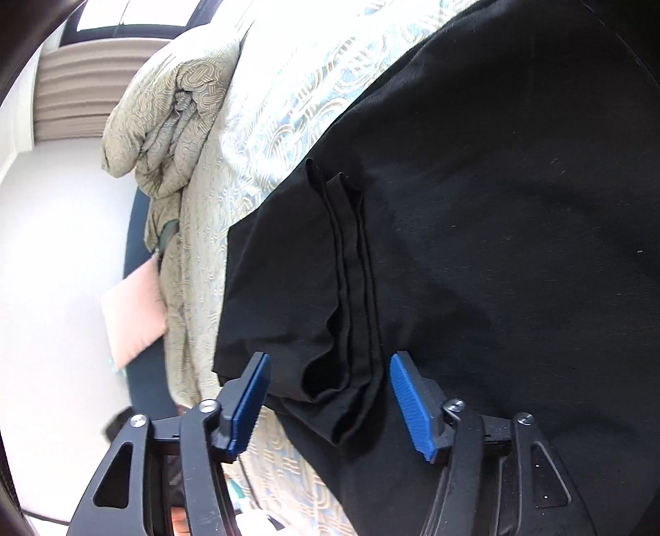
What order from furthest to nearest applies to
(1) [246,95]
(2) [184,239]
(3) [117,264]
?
(3) [117,264], (2) [184,239], (1) [246,95]

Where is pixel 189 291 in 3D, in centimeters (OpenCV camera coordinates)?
(-41.7, 0.5, 67.1)

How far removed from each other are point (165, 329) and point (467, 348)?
1.034 m

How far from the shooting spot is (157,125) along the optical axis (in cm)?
51.8

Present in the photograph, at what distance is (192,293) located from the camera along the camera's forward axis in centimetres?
63.0

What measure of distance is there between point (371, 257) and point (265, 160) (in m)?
0.203

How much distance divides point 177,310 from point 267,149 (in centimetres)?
68.4

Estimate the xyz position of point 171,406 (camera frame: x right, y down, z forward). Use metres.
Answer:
(-0.657, 0.484, 0.820)

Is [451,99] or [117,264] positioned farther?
[117,264]

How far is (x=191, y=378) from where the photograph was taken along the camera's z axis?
0.659m

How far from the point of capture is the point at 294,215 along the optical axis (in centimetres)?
16.6

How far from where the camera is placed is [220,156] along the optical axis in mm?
450

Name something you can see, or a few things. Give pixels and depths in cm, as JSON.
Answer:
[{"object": "bunched beige duvet", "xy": [164, 107], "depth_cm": 46.5}]

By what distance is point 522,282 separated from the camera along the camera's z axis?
77 mm

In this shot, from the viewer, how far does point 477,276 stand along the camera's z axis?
0.300 feet

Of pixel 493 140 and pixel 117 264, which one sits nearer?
pixel 493 140

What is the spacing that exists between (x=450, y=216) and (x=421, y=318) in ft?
0.160

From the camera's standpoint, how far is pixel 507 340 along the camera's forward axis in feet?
0.267
